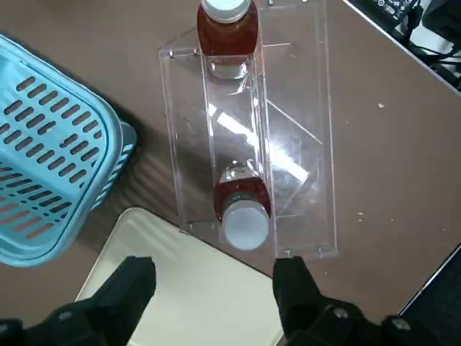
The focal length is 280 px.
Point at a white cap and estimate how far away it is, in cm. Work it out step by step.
Pixel: (245, 220)
Opposite edges: (245, 200), (245, 249)
Span in the image = 249 − 200 = 49 px
Real span ≈ 4.1 cm
Depth = focal length × real span ÷ span in the image = 280 × 4.1 ÷ 49 = 23.4 cm
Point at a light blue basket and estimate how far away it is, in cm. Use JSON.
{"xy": [66, 145], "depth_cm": 49.5}
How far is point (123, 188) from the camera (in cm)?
50.7
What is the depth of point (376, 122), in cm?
49.3
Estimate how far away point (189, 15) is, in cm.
46.8
